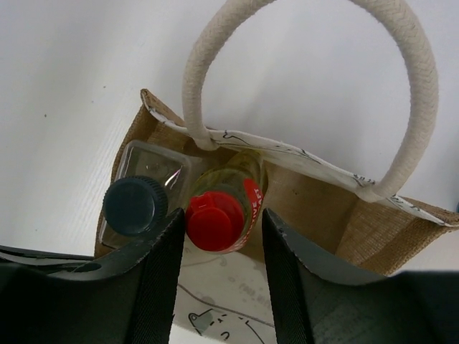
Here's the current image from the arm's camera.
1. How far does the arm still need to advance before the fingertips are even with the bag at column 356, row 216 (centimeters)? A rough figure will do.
Roughly 6 cm.
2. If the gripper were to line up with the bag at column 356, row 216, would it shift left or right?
My answer: right.
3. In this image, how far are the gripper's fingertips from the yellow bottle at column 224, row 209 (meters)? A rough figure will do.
It's 0.02 m.
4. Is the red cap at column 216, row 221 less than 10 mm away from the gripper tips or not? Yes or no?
no
